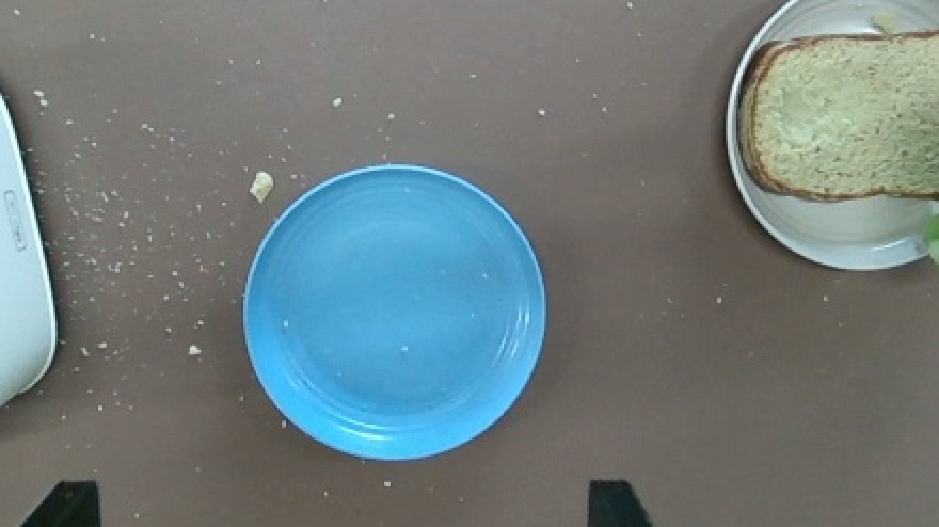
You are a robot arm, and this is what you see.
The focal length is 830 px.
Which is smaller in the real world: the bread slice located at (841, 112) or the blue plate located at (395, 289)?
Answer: bread slice
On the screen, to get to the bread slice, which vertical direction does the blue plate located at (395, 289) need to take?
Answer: up
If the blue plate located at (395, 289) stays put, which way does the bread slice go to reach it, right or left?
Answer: left
